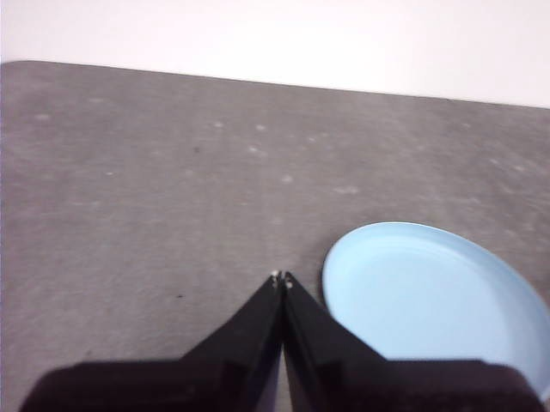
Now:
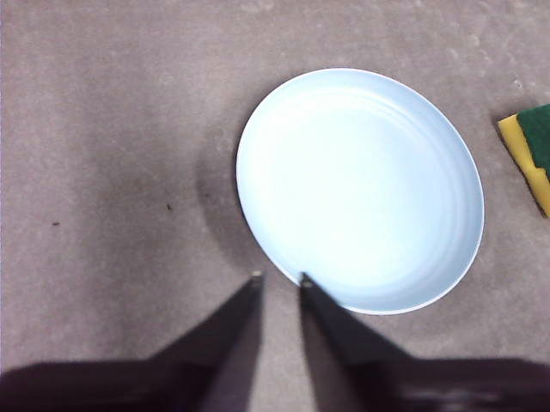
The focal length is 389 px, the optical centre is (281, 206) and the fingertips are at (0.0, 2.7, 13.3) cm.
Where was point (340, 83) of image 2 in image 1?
[409, 234]
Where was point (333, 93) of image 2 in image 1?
[403, 240]
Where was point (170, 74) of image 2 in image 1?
[280, 219]
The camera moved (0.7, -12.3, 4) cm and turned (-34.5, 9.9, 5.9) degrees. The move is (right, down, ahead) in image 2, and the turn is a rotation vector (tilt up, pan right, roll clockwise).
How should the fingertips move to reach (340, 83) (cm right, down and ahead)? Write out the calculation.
In image 1: (409, 234)
Lens distortion: small
Corrected for the turn = (409, 234) rotated by (34.5, -9.9, -5.9) degrees = (339, -30)
Parallax in y = -30 - 83 = -113 px
Pixels from centre = -30 - 206 = -236 px
Depth = (focal length * move down - pixels from centre * move ahead) / parallax = (389 * (-12.3) - (-236) * 4) / (-113) = (-4784.7 - (-944)) / (-113) = -3840.7 / (-113) = 34.0 cm
Right of the camera = (x - centre x) * depth / focal length = (340 - 281) * 34.0 / 389 = 5.2 cm
Down from the camera = (y - centre y) * depth / focal length = (83 - 206) * 34.0 / 389 = -10.8 cm
From the fingertips = (right, down, depth) - fingertips = (5.2, -10.8, 34.0) - (0.0, 2.7, 13.3) = (5.2, -13.5, 20.7) cm
Between the fingers? no
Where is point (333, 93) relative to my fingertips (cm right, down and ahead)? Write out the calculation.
In image 1: (403, 240)
Lens distortion: small
Corrected for the turn = (403, 240) rotated by (34.5, -9.9, -5.9) degrees = (333, -22)
Parallax in y = -22 - 93 = -115 px
Pixels from centre = -22 - 206 = -228 px
Depth = (focal length * move down - pixels from centre * move ahead) / parallax = (389 * (-12.3) - (-228) * 4) / (-115) = (-4784.7 - (-912)) / (-115) = -3872.7 / (-115) = 33.7 cm
Right of the camera = (x - centre x) * depth / focal length = (333 - 281) * 33.7 / 389 = 4.5 cm
Down from the camera = (y - centre y) * depth / focal length = (93 - 206) * 33.7 / 389 = -9.8 cm
From the fingertips = (right, down, depth) - fingertips = (4.5, -9.8, 33.7) - (0.0, 2.7, 13.3) = (4.5, -12.5, 20.4) cm
Between the fingers? no
